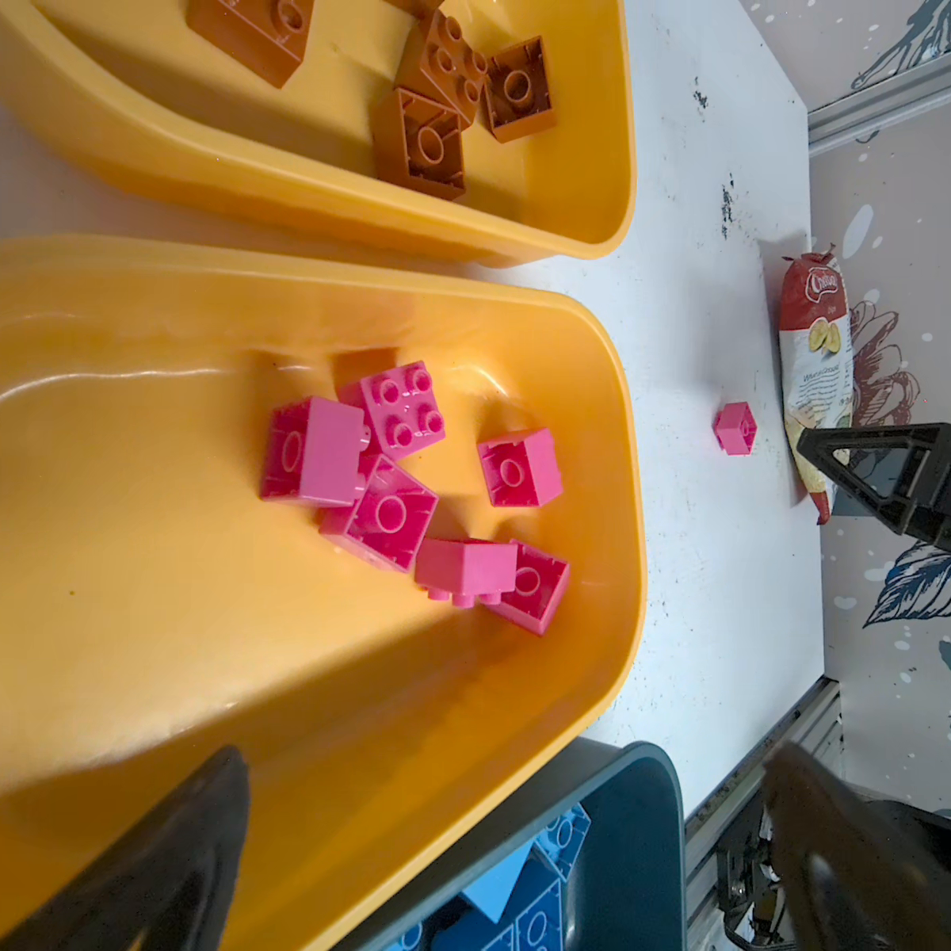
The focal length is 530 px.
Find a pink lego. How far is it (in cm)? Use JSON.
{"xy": [521, 473], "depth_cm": 25.3}
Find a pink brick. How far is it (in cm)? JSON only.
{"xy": [315, 444], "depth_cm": 17.0}
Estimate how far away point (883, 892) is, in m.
0.07
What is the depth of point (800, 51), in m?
0.63
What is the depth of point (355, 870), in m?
0.15
